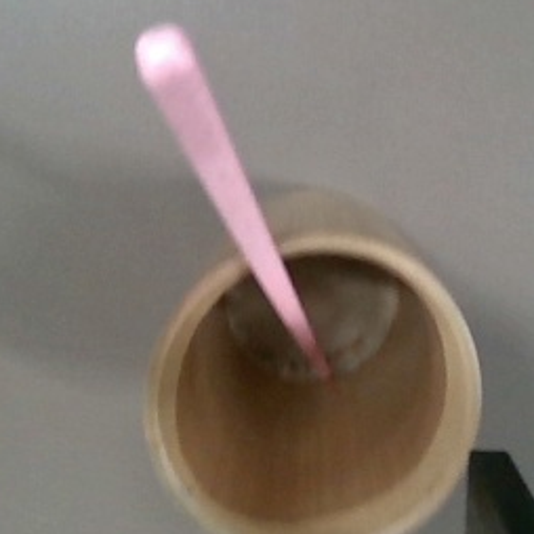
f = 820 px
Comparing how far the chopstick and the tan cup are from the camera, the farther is the tan cup.
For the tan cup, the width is 3.2 inches.
